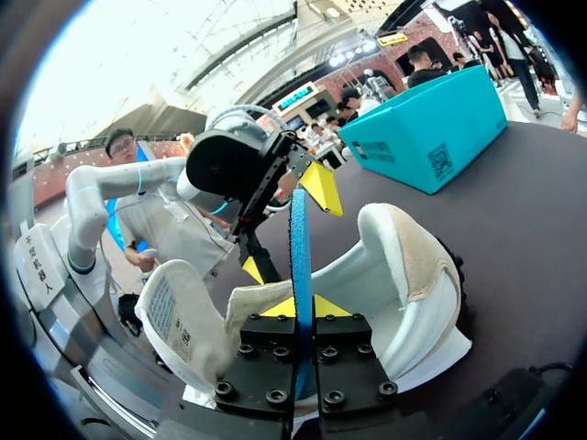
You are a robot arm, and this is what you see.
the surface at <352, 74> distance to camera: 4.954 m
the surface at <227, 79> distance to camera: 4.698 m
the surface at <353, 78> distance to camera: 5.020 m
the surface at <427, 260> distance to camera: 0.069 m
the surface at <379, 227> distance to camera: 0.087 m
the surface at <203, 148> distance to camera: 0.163 m
